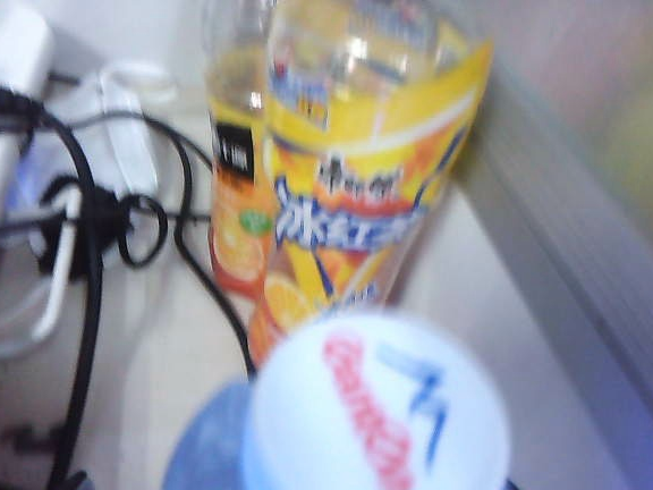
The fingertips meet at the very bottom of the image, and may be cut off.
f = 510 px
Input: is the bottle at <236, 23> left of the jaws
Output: yep
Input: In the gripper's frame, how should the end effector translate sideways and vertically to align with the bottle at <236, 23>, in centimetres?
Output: left 3.7 cm and up 5.7 cm
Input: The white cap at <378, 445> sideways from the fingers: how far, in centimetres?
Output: right 1.4 cm
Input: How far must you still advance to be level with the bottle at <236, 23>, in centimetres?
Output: 17.6 cm
